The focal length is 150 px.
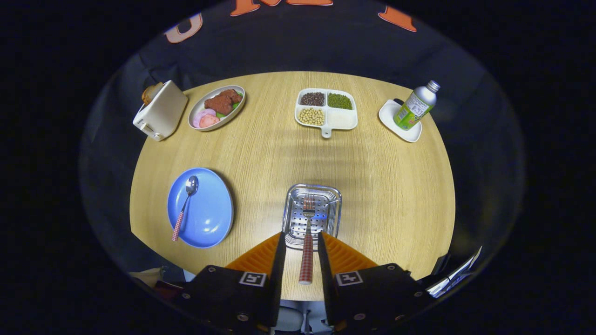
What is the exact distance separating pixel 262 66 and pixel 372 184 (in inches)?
26.43

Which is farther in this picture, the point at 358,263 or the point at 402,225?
the point at 402,225

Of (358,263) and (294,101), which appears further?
(294,101)

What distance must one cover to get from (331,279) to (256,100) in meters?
0.48

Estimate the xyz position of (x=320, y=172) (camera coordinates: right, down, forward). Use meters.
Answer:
(0.037, -0.002, 0.307)

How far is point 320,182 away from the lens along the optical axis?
300 millimetres

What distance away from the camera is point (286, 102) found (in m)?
0.38

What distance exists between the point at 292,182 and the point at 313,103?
0.772ft

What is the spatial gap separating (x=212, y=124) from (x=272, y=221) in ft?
1.11

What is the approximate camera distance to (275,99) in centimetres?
38.8

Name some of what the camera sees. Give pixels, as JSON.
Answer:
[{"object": "perforated steel cutlery holder", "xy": [326, 219]}, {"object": "fork", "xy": [307, 242]}]

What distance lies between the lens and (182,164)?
0.33 meters

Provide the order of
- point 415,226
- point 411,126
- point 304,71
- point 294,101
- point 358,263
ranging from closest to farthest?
point 358,263 < point 415,226 < point 411,126 < point 294,101 < point 304,71

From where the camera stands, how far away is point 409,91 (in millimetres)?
400

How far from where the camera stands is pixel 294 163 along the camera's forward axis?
31.8cm

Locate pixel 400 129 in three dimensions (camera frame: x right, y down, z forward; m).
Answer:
(0.260, -0.134, 0.327)

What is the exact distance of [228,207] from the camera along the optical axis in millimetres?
281

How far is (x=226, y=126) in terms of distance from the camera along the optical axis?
1.194 ft
